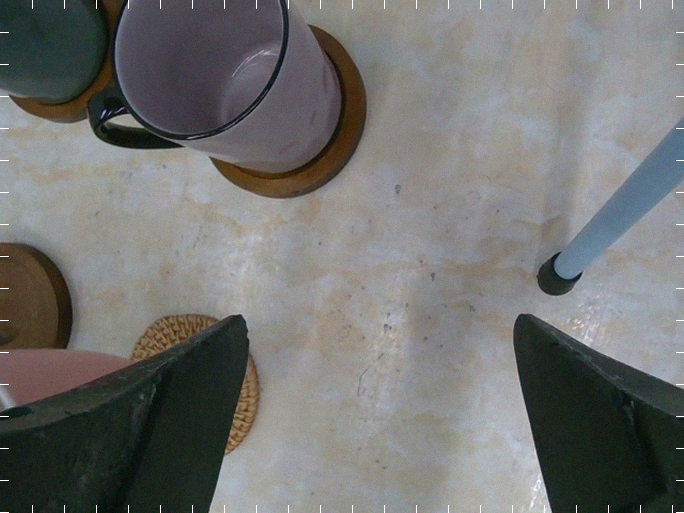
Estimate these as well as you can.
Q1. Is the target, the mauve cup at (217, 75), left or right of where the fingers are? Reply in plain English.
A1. Looks like left.

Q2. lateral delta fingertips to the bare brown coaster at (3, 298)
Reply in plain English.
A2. Looks like 282 mm to the left.

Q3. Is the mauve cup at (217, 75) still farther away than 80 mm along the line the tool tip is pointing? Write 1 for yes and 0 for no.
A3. 1

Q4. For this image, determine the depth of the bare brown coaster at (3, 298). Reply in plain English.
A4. Approximately 336 mm.

